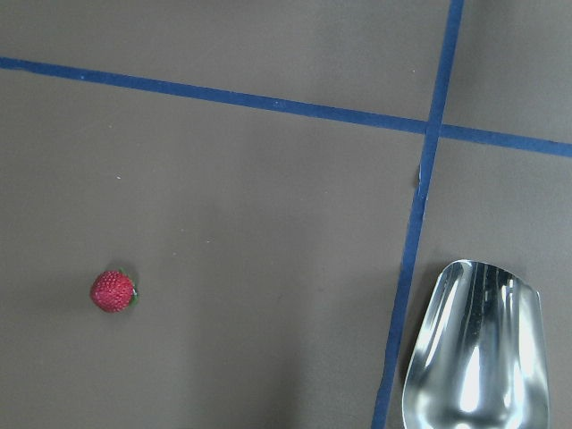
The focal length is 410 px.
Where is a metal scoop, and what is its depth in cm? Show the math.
Position in the image: (477, 371)
Opposite edges: (416, 344), (543, 344)
Size in pixels = 543 - 416 = 127 px
Real size: about 9.0 cm
Depth = focal length * real size / size in pixels = 410 * 9.0 / 127 = 29.1 cm
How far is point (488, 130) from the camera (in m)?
0.313
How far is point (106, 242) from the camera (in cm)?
34.1
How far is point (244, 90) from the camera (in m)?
0.331
